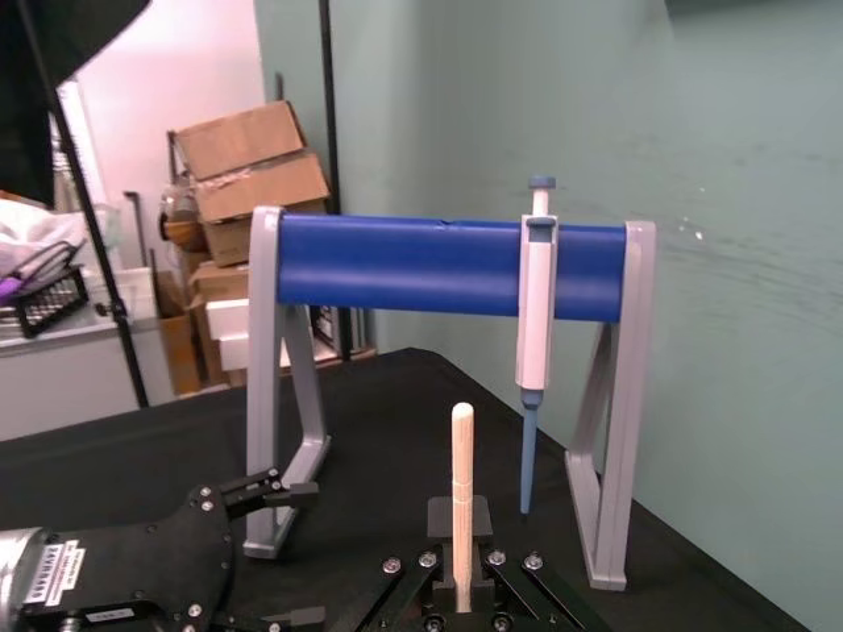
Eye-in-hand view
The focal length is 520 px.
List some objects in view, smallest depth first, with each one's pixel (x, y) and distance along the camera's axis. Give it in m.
- blue and gray rack: [539, 270]; 0.348 m
- black wire basket: [42, 304]; 1.063 m
- white plastic bag: [25, 229]; 1.120 m
- cardboard box: [212, 148]; 1.542 m
- cardboard box: [214, 283]; 1.600 m
- cardboard box: [298, 178]; 1.611 m
- cardboard box: [228, 241]; 1.635 m
- cardboard box: [311, 207]; 1.662 m
- cardboard box: [236, 378]; 1.704 m
- cardboard box: [214, 374]; 1.881 m
- cardboard box: [175, 331]; 1.956 m

